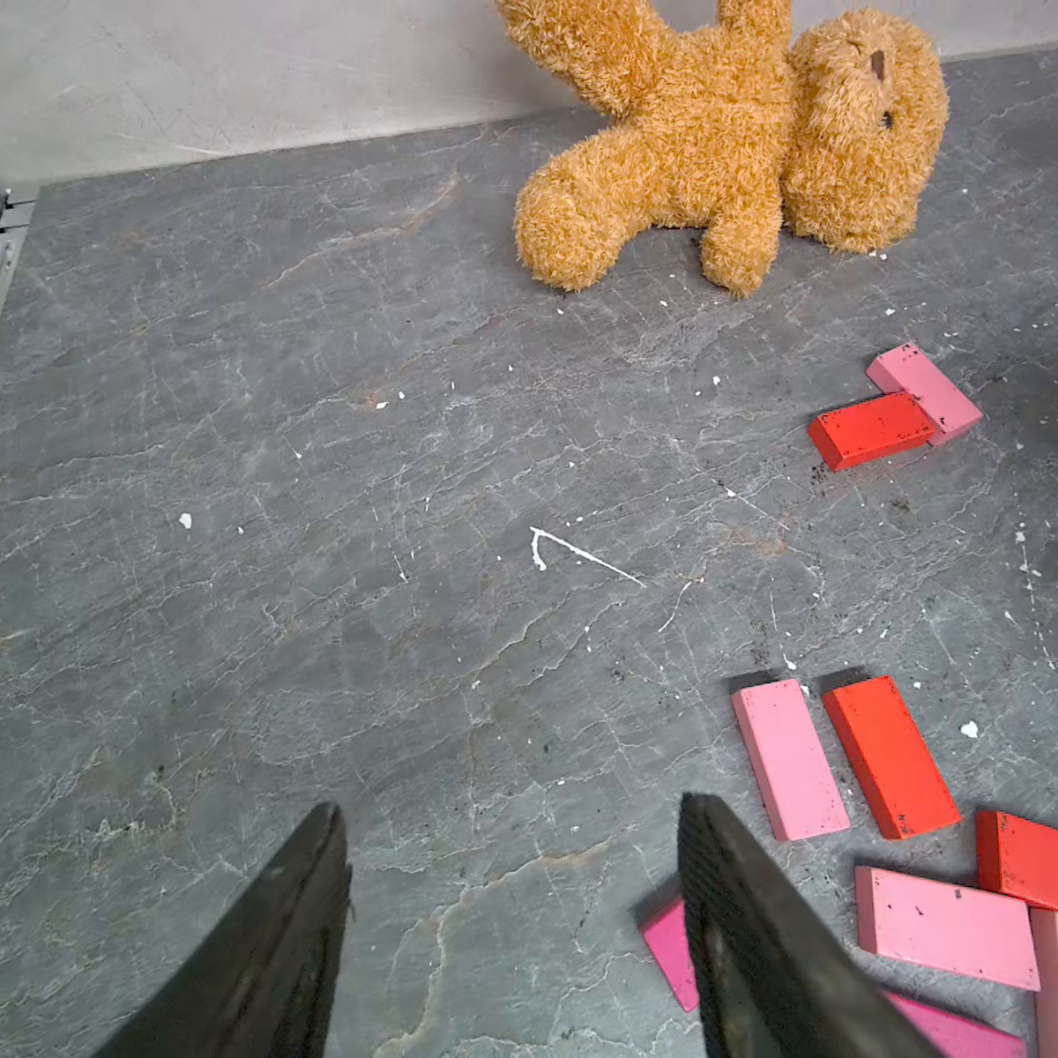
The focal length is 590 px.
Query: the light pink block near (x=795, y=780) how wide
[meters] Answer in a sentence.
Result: Measured across, the light pink block near (x=795, y=780) comes to 0.031 m.
